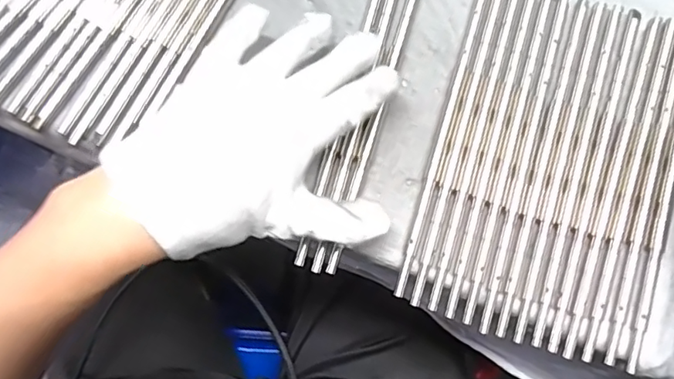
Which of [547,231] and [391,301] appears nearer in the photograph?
[547,231]

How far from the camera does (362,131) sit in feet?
1.06

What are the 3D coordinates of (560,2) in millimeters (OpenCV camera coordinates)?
(141, -117, 330)

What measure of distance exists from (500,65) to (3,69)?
1.016 ft

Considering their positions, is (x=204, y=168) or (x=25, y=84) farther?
(x=25, y=84)

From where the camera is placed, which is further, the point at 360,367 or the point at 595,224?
the point at 360,367

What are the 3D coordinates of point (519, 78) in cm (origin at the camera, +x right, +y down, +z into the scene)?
(11.1, -6.8, 32.2)

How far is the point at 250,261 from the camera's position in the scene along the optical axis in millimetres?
866

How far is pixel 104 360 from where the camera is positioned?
1.572 feet

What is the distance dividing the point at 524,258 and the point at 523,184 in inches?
1.66

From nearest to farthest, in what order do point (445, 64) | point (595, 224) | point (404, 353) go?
1. point (595, 224)
2. point (445, 64)
3. point (404, 353)

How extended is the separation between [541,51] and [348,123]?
0.438ft

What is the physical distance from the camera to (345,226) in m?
0.29

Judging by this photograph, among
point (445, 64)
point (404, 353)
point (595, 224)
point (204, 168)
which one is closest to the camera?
point (204, 168)

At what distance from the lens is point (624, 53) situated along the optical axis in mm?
320

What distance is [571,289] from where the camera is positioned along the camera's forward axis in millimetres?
296

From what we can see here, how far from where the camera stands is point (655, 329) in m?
0.29

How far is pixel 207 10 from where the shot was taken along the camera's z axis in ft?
1.14

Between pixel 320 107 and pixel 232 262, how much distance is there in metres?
0.62

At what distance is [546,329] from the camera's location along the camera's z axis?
29.4 cm

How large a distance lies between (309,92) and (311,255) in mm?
92

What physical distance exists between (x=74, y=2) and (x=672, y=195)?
0.38 meters

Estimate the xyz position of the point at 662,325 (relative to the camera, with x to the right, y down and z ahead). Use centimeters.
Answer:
(18.1, 7.5, 29.1)
